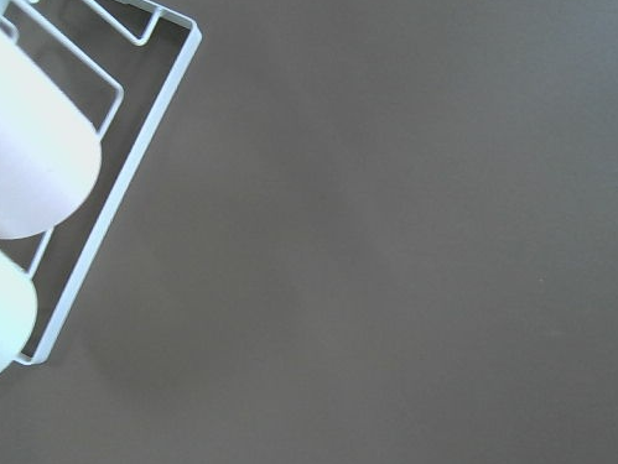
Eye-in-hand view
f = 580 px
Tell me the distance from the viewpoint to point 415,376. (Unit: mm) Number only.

320

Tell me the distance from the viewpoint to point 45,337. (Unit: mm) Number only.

331

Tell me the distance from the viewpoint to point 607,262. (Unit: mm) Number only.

321

